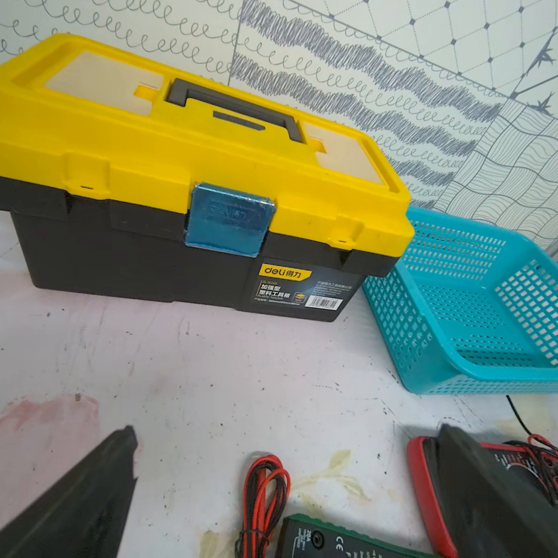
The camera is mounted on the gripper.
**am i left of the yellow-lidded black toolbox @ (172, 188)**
no

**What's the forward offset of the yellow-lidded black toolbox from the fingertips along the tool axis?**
Roughly 6.8 inches ahead of the tips.

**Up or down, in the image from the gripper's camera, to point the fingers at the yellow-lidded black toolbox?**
It's up.

